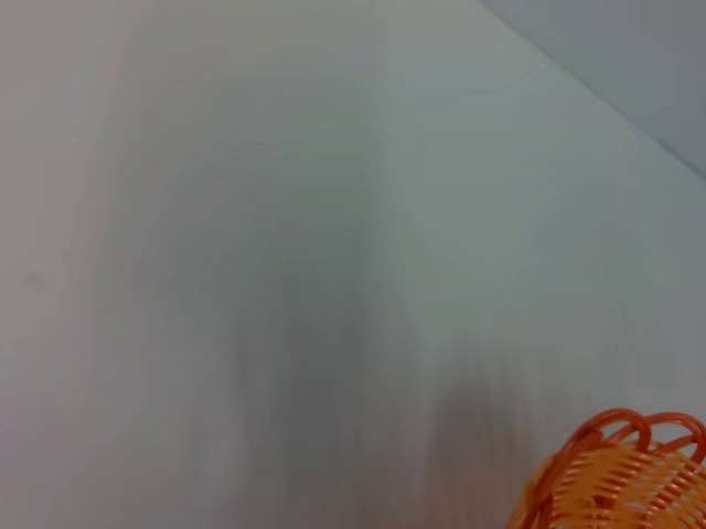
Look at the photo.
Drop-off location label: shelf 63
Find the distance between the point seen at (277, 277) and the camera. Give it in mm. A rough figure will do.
It's roughly 211 millimetres from the lens.
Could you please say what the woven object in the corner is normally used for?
It looks like a basket, which is normally used for holding or carrying small items.
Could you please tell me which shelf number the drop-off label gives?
Shelf 63
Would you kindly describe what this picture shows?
The picture shows a plain greyish surface with soft shadows, a diagonal line at the upper right, and part of an orange woven basket with a looped rim in the lower right corner.
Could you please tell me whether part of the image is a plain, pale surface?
Yes, most of the image is a plain, pale grey surface.
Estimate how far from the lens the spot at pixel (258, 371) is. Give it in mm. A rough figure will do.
195 millimetres.
